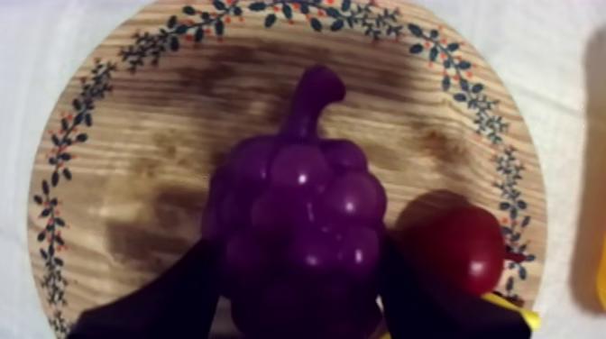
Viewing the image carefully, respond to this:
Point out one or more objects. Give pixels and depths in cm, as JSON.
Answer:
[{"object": "small red fruit", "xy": [464, 248], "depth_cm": 13.3}]

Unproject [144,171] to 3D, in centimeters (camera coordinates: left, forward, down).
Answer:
(8.6, 16.5, 0.1)

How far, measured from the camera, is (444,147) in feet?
0.553

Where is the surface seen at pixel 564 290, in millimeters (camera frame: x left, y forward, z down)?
(-173, 184, 82)

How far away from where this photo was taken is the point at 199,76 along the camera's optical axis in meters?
0.161

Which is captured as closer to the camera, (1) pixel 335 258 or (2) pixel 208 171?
(1) pixel 335 258

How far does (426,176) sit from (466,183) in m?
0.023

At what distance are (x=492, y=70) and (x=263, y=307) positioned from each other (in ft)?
0.520

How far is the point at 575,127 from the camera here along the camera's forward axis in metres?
0.179

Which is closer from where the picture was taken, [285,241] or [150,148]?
[285,241]

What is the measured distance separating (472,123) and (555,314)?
15.1 cm

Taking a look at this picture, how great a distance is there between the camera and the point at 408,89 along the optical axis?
6.49 inches

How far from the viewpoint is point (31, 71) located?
0.160 metres

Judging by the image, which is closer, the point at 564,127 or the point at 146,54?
the point at 146,54

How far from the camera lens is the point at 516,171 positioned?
168 millimetres

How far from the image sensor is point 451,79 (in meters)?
0.164

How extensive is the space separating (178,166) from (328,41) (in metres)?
0.096

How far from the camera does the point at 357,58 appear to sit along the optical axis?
0.533 ft
